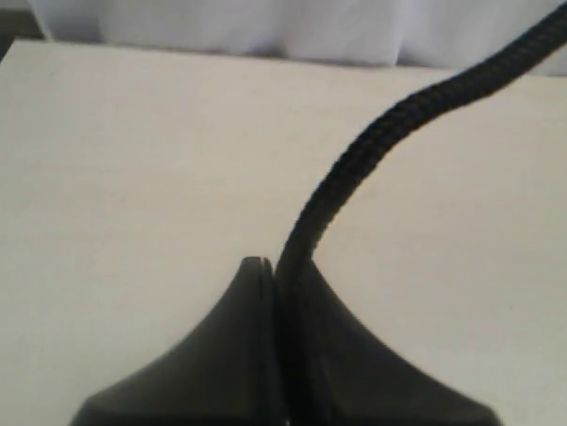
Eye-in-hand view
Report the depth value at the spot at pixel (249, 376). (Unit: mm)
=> 65 millimetres.
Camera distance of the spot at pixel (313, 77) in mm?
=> 332 millimetres.
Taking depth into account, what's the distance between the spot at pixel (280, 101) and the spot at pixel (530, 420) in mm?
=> 227 millimetres.
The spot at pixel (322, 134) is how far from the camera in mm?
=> 300 millimetres.
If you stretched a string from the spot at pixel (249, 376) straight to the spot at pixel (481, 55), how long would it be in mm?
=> 335 millimetres.
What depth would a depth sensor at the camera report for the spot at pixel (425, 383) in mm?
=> 64 millimetres.
